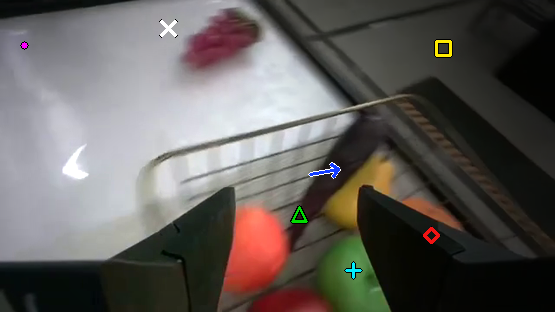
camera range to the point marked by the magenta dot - 15.4 inches
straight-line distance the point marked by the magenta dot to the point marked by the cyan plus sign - 20.0 inches
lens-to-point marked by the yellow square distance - 84.8 inches
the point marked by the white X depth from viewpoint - 18.3 inches
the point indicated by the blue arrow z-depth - 10.3 inches
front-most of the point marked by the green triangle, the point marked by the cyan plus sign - the point marked by the cyan plus sign
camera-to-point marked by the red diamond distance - 2.7 inches
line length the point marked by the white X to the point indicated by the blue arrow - 15.1 inches
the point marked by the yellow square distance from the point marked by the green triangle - 95.3 inches
